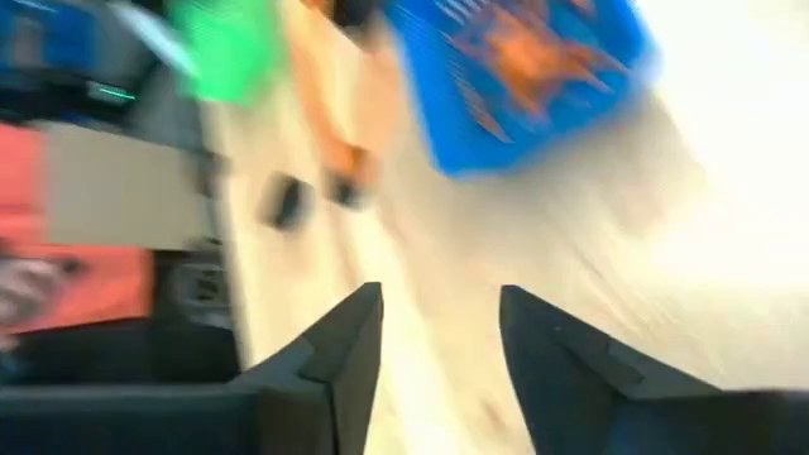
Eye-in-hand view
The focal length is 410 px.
If I'm the end effector, what's the offset to the blue basket @ (x=604, y=36) from my fingertips? No need to be exact. -> It's 10 centimeters to the right, 8 centimeters up and 16 centimeters forward.
